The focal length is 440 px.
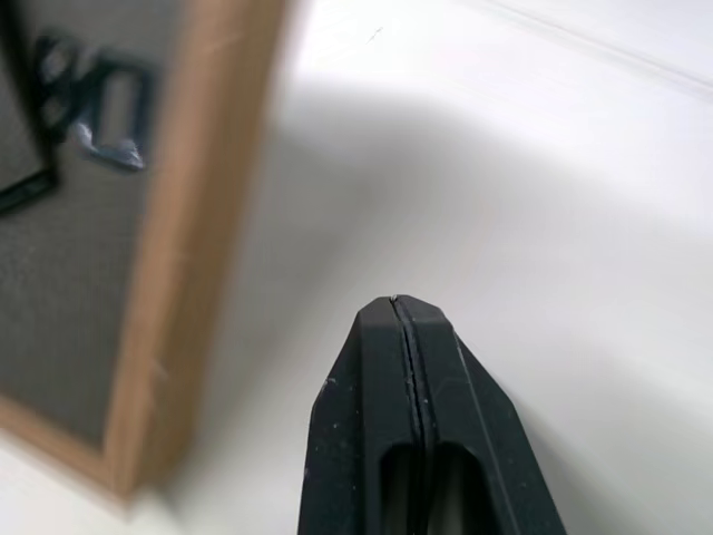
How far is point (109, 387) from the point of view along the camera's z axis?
9.7 centimetres

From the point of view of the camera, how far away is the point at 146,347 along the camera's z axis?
0.295 ft

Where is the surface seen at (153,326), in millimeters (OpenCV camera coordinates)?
(-40, 12, 89)

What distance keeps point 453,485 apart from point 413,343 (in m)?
0.021

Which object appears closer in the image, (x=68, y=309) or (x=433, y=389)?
(x=433, y=389)

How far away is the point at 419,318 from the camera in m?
0.078

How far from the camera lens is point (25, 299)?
11.3cm

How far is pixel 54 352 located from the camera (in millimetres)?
109

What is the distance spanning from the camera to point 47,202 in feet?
0.374

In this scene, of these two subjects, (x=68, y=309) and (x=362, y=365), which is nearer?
(x=362, y=365)

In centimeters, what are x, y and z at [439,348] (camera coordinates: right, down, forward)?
(1.4, 1.3, 7.1)

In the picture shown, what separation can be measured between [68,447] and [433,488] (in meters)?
0.093

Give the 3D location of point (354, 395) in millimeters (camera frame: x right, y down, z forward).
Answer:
(1, 19, 66)

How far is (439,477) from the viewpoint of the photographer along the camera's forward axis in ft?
0.198

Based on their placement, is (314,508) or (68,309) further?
(68,309)

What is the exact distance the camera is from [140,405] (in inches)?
3.71

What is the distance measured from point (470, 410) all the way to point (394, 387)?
1.1cm

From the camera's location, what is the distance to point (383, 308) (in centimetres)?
8.4

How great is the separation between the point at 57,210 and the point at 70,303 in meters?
0.026
